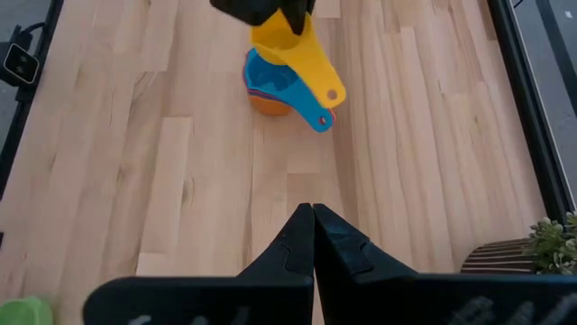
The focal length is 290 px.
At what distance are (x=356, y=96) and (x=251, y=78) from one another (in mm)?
164

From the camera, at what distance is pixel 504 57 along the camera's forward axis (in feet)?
1.49

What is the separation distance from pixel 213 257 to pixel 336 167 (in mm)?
198

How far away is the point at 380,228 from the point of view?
1.221ft

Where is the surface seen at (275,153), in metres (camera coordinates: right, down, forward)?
(-0.014, -0.015, 0.405)

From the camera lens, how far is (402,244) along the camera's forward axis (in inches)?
14.41

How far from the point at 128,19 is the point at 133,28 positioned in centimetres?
2.3

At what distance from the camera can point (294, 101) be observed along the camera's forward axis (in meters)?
0.35

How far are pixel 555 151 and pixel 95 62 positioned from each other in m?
0.68

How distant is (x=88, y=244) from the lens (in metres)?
0.37

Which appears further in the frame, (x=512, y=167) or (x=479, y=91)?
(x=479, y=91)

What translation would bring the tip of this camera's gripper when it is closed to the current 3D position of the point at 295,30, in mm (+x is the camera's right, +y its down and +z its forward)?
(-1, -153, 182)

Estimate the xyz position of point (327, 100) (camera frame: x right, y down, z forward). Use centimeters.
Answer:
(4.1, -6.2, 28.3)

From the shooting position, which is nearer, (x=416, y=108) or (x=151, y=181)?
(x=151, y=181)

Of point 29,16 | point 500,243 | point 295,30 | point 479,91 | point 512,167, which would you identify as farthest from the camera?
point 29,16

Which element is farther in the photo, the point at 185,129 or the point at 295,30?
the point at 185,129

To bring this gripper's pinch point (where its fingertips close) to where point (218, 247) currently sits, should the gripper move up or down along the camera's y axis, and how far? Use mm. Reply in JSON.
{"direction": "down", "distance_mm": 86}

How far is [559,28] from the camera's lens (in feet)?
4.73

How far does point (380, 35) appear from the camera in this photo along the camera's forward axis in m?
0.47

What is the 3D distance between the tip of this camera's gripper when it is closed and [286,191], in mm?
279

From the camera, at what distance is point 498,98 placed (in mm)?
432

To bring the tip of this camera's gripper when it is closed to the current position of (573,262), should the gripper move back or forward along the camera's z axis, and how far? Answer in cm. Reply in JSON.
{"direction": "forward", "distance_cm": 11.5}

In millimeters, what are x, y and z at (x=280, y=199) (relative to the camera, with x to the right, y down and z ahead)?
(-6, 45, 385)

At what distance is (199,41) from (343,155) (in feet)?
0.96

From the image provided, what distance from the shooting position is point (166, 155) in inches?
15.92

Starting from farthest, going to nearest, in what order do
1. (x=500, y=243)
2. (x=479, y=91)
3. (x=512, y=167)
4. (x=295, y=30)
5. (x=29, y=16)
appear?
(x=29, y=16), (x=479, y=91), (x=512, y=167), (x=500, y=243), (x=295, y=30)

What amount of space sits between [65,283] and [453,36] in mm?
656
